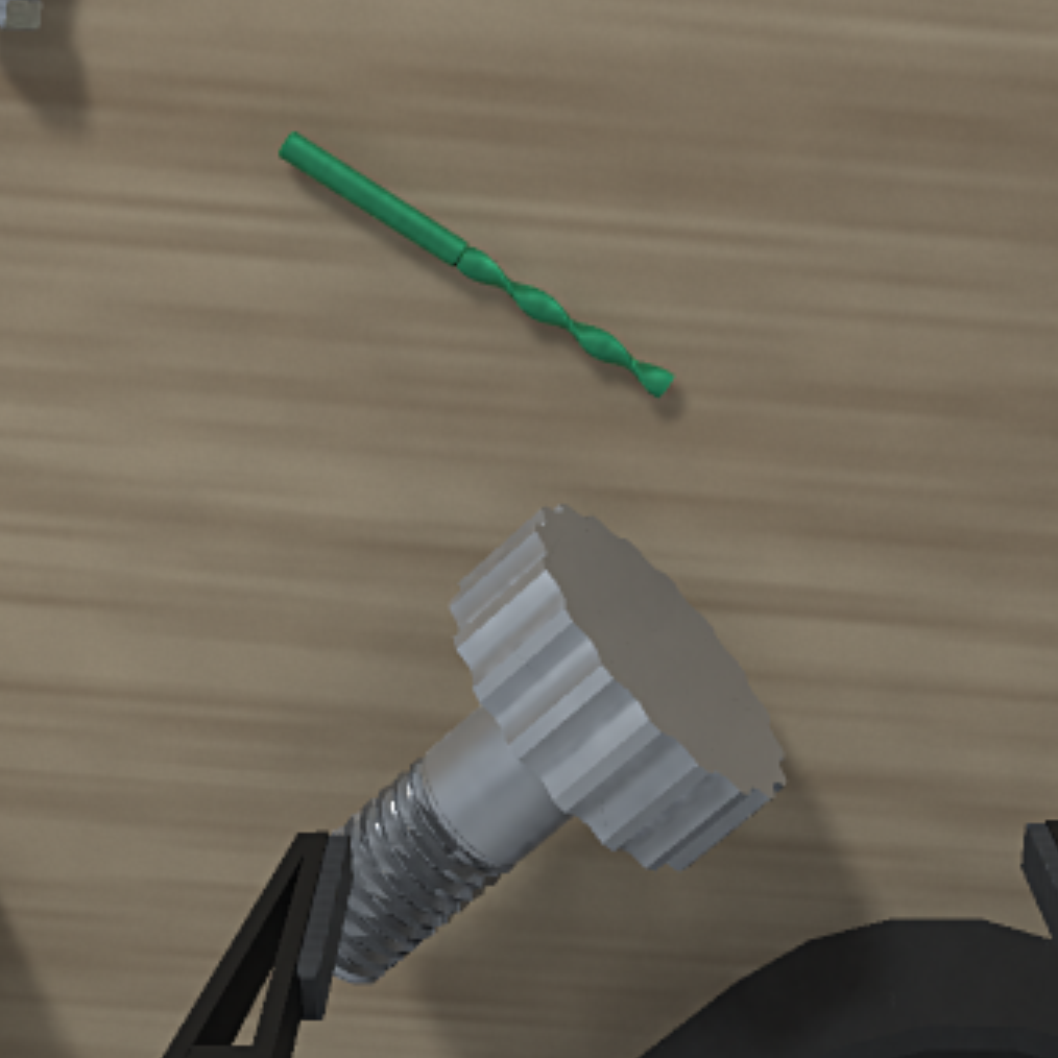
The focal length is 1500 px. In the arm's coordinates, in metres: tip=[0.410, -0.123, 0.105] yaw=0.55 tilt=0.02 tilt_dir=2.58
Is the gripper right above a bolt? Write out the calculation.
Bolt: pixel (577, 715)
Where the gripper would land: (653, 521)
Offset right in the image ≈ -0.011 m
Offset up in the image ≈ -0.004 m
Image right, in the arm's axes = (cos(yaw), sin(yaw)) = (cos(0.55), sin(0.55)) = (0.853, 0.523)
Image up, in the arm's axes = (-sin(yaw), cos(yaw)) = (-0.523, 0.853)
Move = offset right * image right + offset up * image up = -0.011 * (0.853, 0.523) + (-0.004) * (-0.523, 0.853) = (-0.007, -0.009) m
New position = tip + move = (0.410, -0.123) + (-0.007, -0.009) = (0.403, -0.132) m
Distance to move = sqrt((-0.007)^2 + (-0.009)^2) = 0.011 m
Lined up (within 0.02 m)? 0.011 < 0.02, so yes
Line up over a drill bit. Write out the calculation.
Drill bit: pixel (461, 255)
Where the gripper would land: (653, 521)
Offset right in the image ≈ -0.027 m
Offset up in the image ≈ 0.041 m
Image right, in the arm's axes = (cos(yaw), sin(yaw)) = (cos(0.55), sin(0.55)) = (0.853, 0.523)
Image up, in the arm's axes = (-sin(yaw), cos(yaw)) = (-0.523, 0.853)
Move = offset right * image right + offset up * image up = -0.027 * (0.853, 0.523) + 0.041 * (-0.523, 0.853) = (-0.044, 0.021) m
New position = tip + move = (0.410, -0.123) + (-0.044, 0.021) = (0.366, -0.102) m
Distance to move = sqrt((-0.044)^2 + 0.021^2) = 0.049 m
Already lined up (within 0.02 m)? 0.049 >= 0.02, so no
